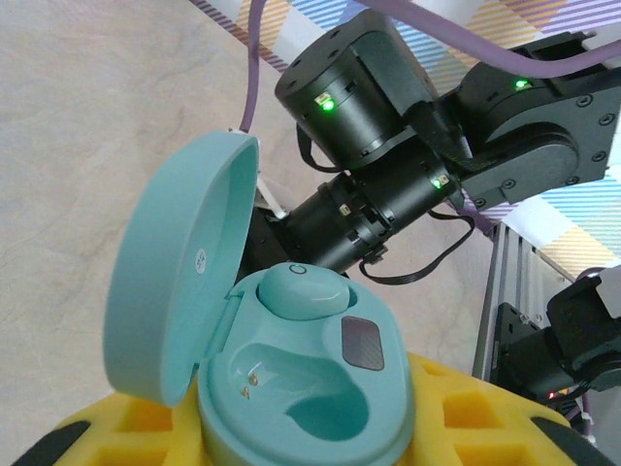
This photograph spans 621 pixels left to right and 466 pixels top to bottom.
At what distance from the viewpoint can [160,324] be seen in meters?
0.05

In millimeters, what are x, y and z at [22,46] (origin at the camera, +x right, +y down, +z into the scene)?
(-307, -205, 411)

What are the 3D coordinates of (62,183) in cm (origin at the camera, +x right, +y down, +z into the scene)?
(-21.3, -4.4, 33.2)

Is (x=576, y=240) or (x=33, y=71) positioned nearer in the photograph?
(x=33, y=71)

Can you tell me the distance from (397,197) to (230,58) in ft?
1.57

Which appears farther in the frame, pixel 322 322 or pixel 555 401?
pixel 555 401

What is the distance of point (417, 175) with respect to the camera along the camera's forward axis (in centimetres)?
22.9

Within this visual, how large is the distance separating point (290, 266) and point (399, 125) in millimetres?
150

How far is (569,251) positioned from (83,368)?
742 mm

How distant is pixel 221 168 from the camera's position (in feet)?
0.20

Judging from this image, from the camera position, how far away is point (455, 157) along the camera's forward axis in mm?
202

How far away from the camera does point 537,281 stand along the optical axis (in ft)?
2.01

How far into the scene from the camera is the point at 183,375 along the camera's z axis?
0.209ft

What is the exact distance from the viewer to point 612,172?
578mm

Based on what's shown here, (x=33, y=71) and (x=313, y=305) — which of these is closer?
(x=313, y=305)

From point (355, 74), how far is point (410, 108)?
0.04 metres

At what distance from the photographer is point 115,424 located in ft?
0.20
